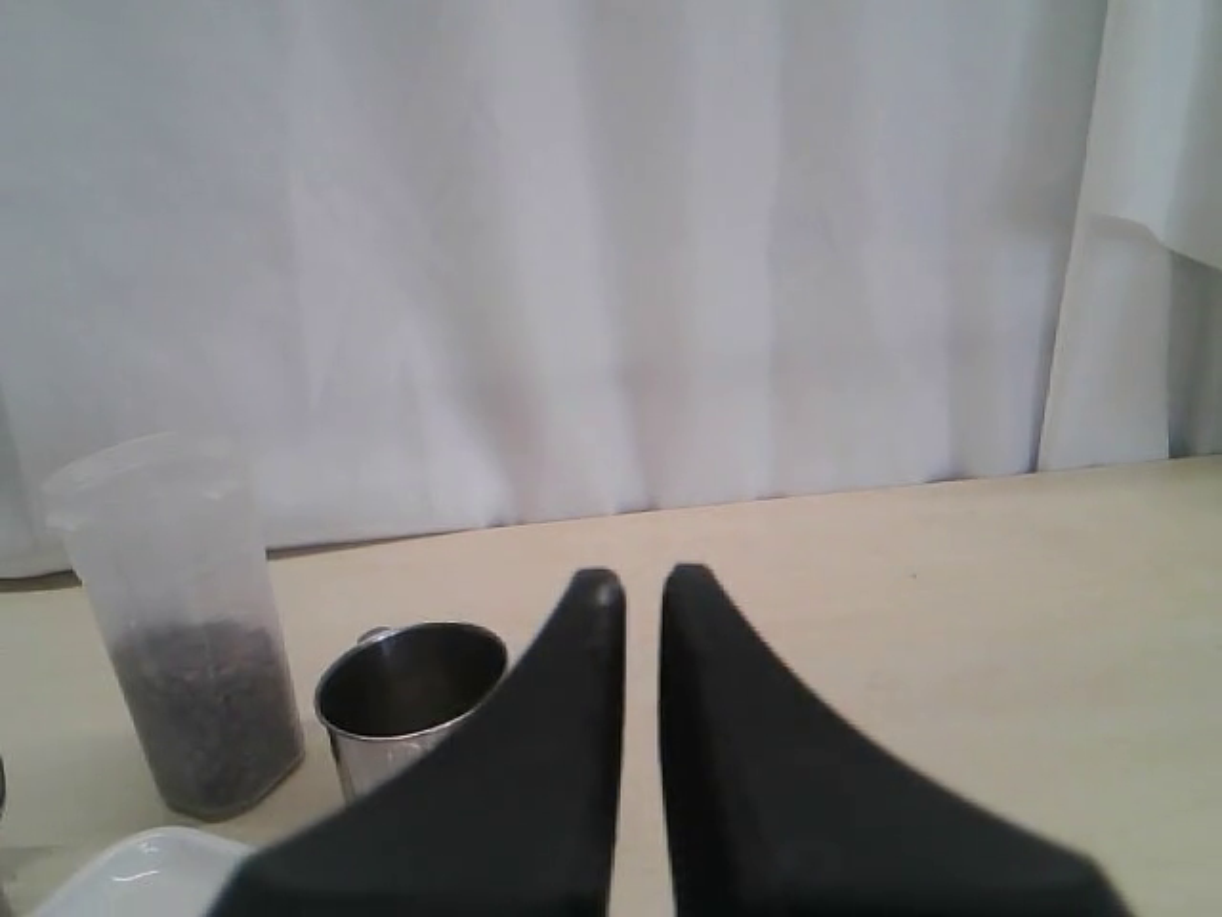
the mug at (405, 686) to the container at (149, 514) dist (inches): 5.4
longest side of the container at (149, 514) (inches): 7.2
